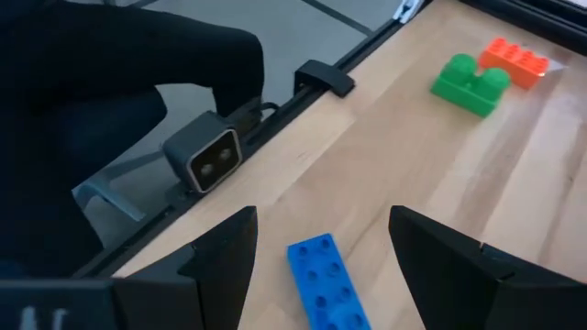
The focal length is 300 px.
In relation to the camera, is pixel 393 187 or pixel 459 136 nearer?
pixel 393 187

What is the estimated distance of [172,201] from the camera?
0.738 ft

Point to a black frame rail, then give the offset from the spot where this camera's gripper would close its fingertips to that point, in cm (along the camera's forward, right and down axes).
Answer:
(286,117), offset (17.1, -1.8, -6.5)

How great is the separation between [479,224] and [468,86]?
0.139m

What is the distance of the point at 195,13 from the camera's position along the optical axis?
4.940 ft

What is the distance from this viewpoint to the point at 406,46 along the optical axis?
352mm

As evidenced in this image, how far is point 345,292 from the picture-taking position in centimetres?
18.1

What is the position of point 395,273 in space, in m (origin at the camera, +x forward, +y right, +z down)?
(0.209, 0.071, 0.075)

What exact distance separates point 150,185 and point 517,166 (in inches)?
41.24

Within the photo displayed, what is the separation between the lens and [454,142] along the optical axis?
0.276 metres

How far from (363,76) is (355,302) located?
23.0 centimetres

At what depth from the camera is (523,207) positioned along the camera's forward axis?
9.54 inches

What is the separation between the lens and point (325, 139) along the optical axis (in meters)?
0.269

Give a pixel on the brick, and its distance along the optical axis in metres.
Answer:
[320,269], 0.188 metres

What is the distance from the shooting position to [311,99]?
295 millimetres

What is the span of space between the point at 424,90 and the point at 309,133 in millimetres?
139

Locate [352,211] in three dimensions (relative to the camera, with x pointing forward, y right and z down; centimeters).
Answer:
(23.2, 4.5, 3.5)

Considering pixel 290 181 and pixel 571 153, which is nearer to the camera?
pixel 290 181
